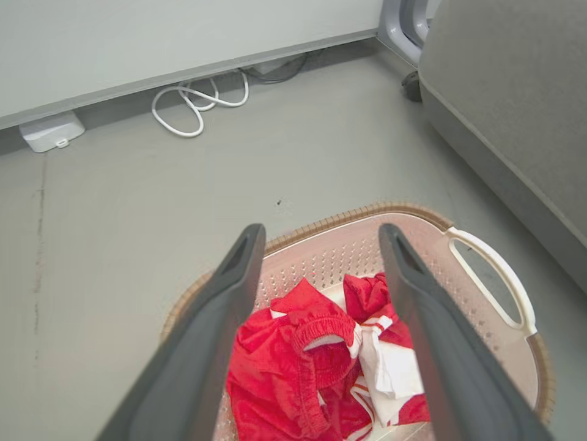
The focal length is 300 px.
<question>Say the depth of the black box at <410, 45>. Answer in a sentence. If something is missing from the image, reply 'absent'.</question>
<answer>absent</answer>
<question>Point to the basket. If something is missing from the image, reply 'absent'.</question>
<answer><369, 212></answer>
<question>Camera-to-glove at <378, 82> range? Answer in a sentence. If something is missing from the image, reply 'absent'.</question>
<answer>absent</answer>
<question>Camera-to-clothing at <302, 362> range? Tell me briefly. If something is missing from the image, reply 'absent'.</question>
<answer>Estimated at 10.8 in.</answer>
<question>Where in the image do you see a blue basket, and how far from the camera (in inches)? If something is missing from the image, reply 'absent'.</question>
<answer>absent</answer>
